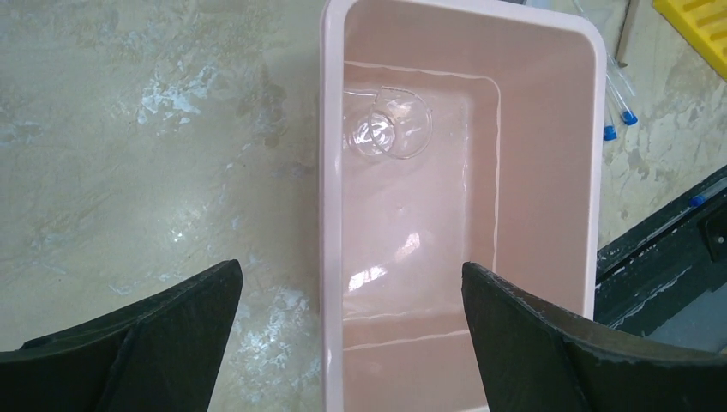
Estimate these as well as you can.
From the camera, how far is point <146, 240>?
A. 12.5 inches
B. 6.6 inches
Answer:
A
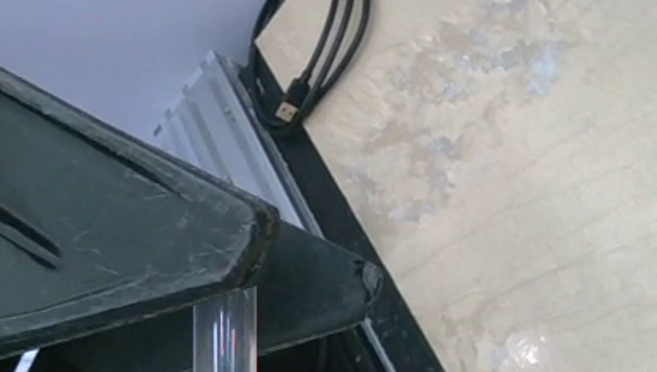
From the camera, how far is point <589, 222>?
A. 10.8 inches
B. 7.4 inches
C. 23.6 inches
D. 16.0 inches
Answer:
D
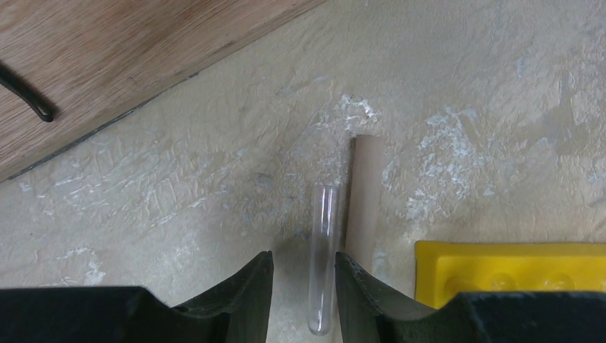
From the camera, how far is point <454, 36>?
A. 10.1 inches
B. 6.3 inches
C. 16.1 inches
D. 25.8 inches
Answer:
B
